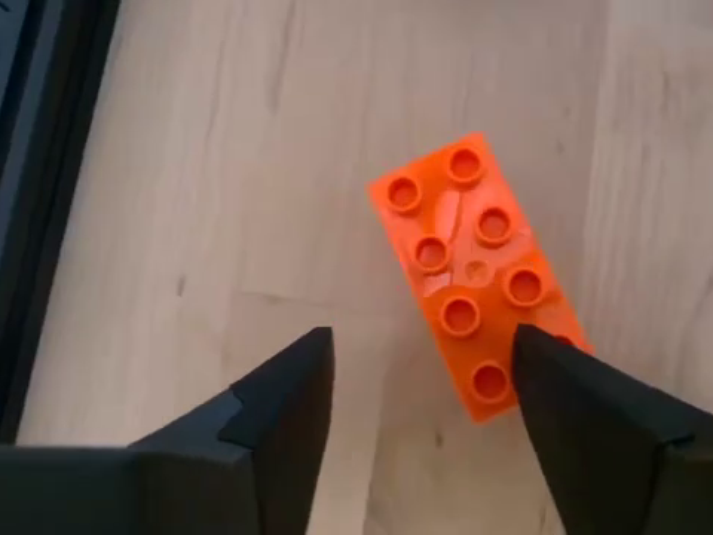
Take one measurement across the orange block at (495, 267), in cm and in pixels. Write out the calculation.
Real size ~ 3.0 cm
Edges: (418, 305), (539, 247)
Size in pixels = sqrt((539 - 418)**2 + (305 - 247)**2) = 134 px
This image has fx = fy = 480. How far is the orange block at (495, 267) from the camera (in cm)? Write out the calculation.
Depth = focal length * real size / size in pixels = 480 * 3.0 / 134 = 10.7 cm
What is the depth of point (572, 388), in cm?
7.9
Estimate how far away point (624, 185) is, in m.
0.126
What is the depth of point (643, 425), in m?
0.063
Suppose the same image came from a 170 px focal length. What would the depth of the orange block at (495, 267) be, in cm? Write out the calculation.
Depth = focal length * real size / size in pixels = 170 * 3.0 / 134 = 3.8 cm
